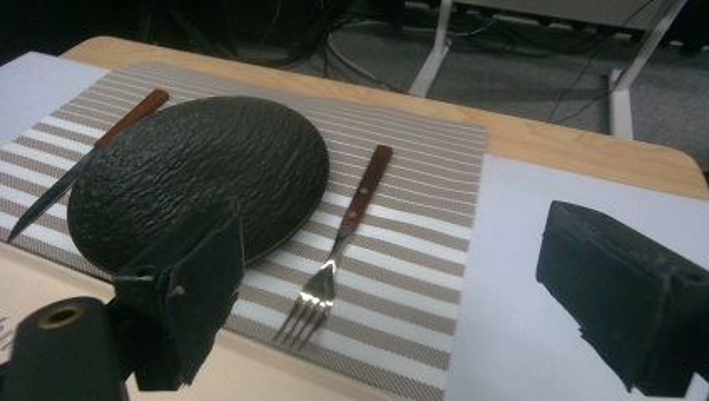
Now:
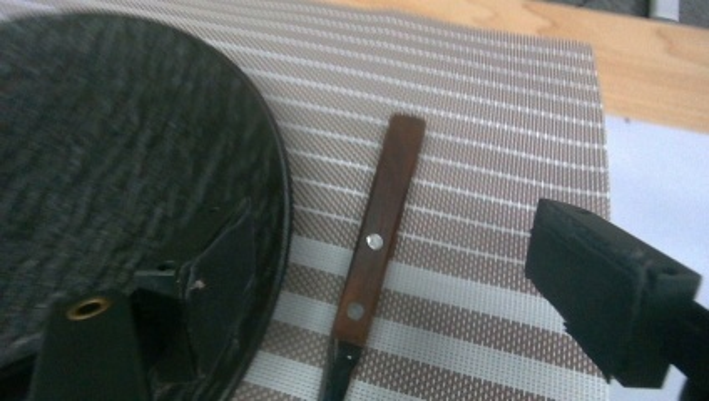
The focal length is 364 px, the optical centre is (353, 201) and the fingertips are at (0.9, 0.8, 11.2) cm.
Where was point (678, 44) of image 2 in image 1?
[537, 130]
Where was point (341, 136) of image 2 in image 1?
[352, 155]
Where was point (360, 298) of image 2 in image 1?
[354, 211]
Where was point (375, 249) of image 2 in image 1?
[363, 194]
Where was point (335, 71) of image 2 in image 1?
[352, 129]
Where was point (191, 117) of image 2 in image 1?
[284, 139]
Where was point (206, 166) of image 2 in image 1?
[290, 158]
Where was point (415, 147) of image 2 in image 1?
[386, 158]
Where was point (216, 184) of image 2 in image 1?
[294, 165]
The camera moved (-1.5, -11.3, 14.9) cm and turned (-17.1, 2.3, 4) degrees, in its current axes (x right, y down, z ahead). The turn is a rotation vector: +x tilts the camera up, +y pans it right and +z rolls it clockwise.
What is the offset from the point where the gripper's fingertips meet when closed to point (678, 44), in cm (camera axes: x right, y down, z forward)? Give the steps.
Same point in image 1: (537, 130)
Lens distortion: small
Corrected for the turn = (537, 130) rotated by (17.1, -2.3, -4) degrees = (529, -5)
Shift in x = 529 − 678 = -149 px
Pixels from centre = 529 − 353 = 176 px
Depth = (focal length × move right − pixels from centre × move ahead) ÷ shift = (364 × (-1.5) − 176 × 14.9) ÷ (-149) = (-546 − 2622.4) ÷ (-149) = -3168.4 ÷ (-149) = 21.3 cm
Right of the camera ≈ 19.2 cm
Down from the camera ≈ -9.3 cm
Offset = (right, down, depth) − fingertips = (19.2, -9.3, 21.3) − (0.9, 0.8, 11.2) = (18.3, -10.1, 10.1) cm
Would closing now pinch that exact spot? no
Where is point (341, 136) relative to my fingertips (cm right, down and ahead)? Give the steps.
Same point in image 1: (352, 155)
Lens distortion: small
Corrected for the turn = (352, 155) rotated by (17.1, -2.3, -4) degrees = (329, 37)
Shift in y = 37 − 136 = -99 px
Pixels from centre = 37 − 201 = -164 px
Depth = (focal length × move down − pixels from centre × move ahead) ÷ shift = (364 × (-11.3) − (-164) × 14.9) ÷ (-99) = (-4113.2 − (-2443.6)) ÷ (-99) = -1669.6 ÷ (-99) = 16.9 cm
Right of the camera = (x − centre x) × depth ÷ focal length = (341 − 353) × 16.9 ÷ 364 = -0.6 cm
Down from the camera = (y − centre y) × depth ÷ focal length = (136 − 201) × 16.9 ÷ 364 = -3.0 cm
Offset = (right, down, depth) − fingertips = (-0.6, -3.0, 16.9) − (0.9, 0.8, 11.2) = (-1.5, -3.8, 5.7) cm
Would closing now pinch that exact spot? no
